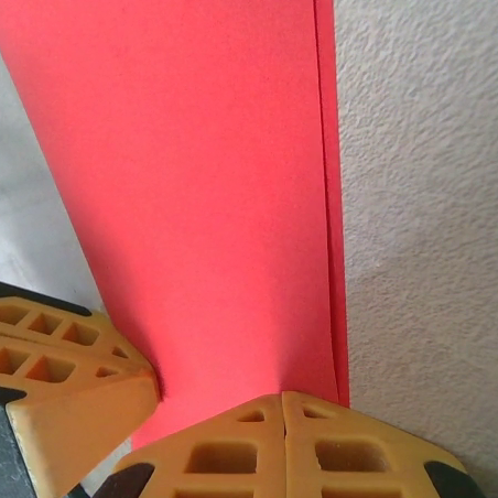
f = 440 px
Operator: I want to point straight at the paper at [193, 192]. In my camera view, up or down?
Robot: up
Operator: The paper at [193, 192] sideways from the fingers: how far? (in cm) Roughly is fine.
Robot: 2 cm left
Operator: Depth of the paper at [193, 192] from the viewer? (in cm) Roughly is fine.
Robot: 8 cm
